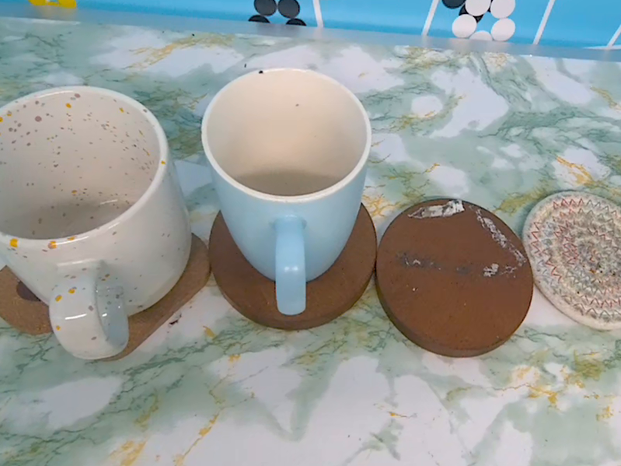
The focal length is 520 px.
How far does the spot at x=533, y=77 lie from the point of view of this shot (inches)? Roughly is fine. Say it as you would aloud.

Eighteen inches

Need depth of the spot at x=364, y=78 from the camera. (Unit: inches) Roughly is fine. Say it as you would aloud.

Eighteen inches

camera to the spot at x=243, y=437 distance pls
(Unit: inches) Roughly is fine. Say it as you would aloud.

Twelve inches

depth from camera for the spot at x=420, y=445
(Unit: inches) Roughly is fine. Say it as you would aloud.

Twelve inches

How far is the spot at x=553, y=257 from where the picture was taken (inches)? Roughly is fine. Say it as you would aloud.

Fourteen inches

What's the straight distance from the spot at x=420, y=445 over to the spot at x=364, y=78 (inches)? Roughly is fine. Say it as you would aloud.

Eleven inches

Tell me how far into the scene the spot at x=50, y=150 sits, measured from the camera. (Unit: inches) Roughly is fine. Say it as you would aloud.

Twelve inches

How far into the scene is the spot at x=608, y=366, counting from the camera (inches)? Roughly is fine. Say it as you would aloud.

Thirteen inches

